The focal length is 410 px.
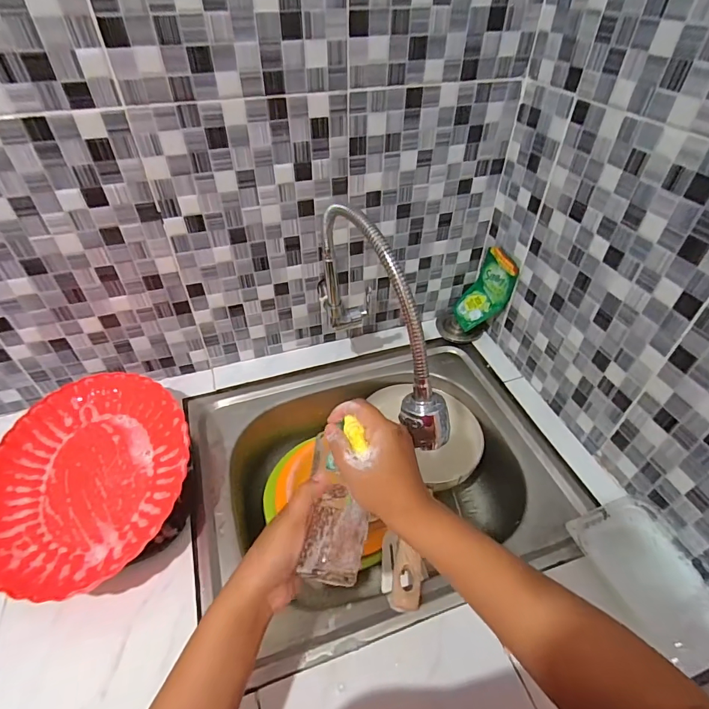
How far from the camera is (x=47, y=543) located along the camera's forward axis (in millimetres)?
457

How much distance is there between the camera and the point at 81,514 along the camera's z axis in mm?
482

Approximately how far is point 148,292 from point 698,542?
747 mm

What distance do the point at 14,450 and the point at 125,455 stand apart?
5.06 inches

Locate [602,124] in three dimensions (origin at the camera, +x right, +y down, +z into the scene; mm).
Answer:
(277, -256, 457)

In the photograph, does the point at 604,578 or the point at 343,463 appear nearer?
the point at 343,463

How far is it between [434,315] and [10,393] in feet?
2.303

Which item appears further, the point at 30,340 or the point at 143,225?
the point at 30,340

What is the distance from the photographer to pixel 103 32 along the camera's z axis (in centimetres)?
39.3

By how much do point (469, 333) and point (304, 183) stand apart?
0.406 meters

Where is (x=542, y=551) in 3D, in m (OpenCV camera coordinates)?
(0.232, 0.243, 0.506)

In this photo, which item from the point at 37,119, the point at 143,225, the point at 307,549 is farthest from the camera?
the point at 143,225

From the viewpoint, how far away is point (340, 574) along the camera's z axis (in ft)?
1.145

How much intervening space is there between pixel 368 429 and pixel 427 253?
40.9 cm

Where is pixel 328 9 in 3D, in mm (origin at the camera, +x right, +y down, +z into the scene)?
(-28, -365, 434)

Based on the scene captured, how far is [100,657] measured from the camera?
0.420 m

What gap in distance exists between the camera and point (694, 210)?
38.7 cm

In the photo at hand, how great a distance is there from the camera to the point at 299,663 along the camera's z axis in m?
0.418

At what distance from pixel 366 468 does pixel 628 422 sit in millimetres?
365

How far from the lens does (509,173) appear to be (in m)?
0.615

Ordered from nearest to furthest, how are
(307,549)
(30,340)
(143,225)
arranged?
1. (307,549)
2. (143,225)
3. (30,340)

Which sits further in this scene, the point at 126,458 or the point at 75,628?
the point at 126,458

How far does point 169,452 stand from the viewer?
52.9cm
